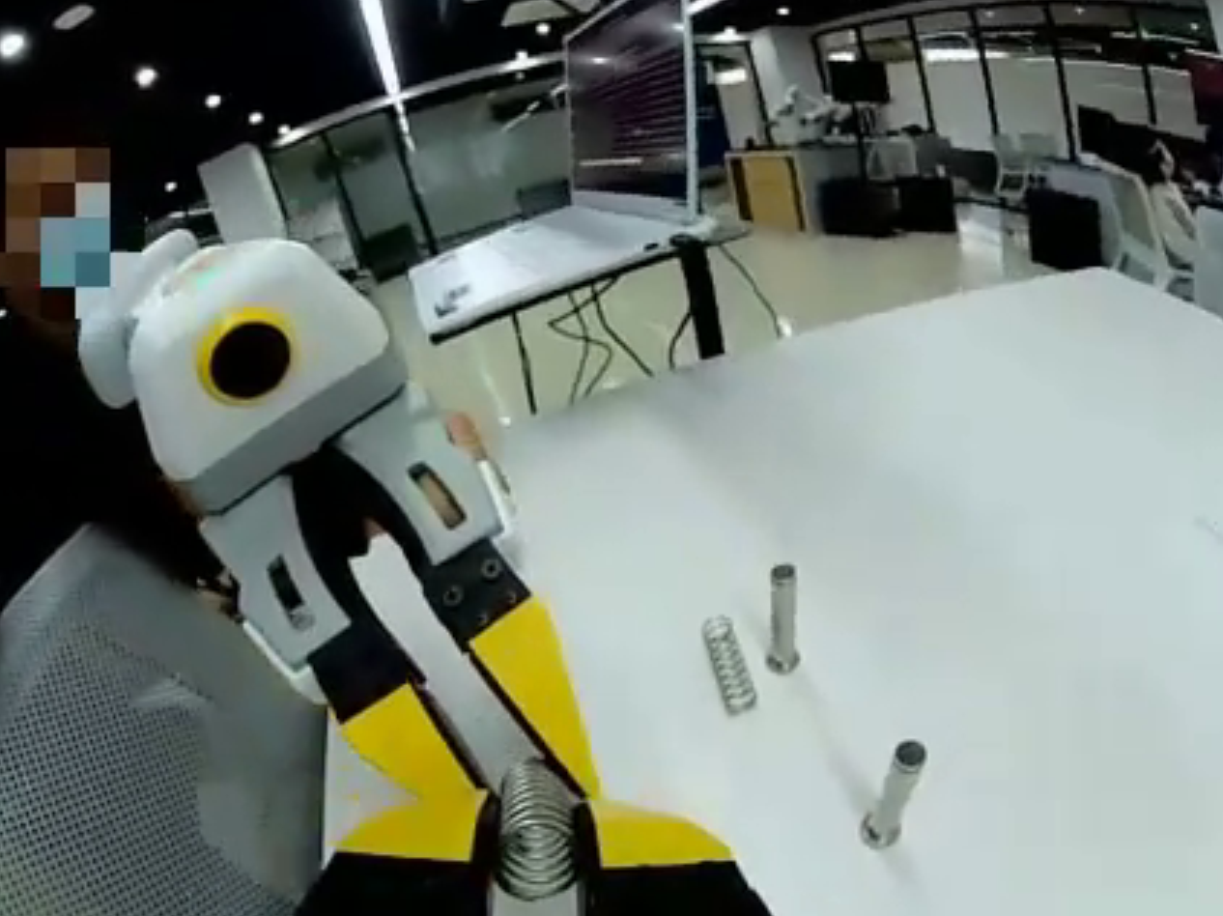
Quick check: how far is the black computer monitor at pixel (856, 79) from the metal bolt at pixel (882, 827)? Looks like 5222 mm.
